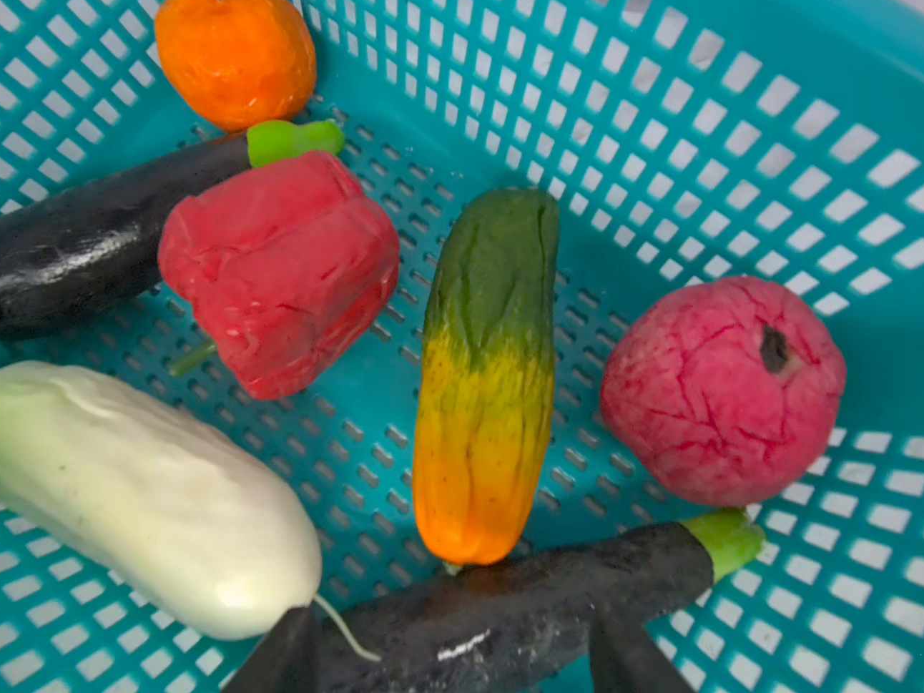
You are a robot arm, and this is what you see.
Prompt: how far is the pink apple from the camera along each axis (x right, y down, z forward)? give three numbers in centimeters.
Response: (7.5, 1.0, 13.2)

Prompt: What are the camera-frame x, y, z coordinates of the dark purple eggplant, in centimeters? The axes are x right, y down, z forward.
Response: (2.0, 7.9, 14.8)

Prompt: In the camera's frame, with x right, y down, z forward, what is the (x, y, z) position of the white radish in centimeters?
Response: (-9.3, 3.9, 14.3)

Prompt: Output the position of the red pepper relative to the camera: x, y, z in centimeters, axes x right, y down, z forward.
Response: (-5.2, -2.2, 14.5)

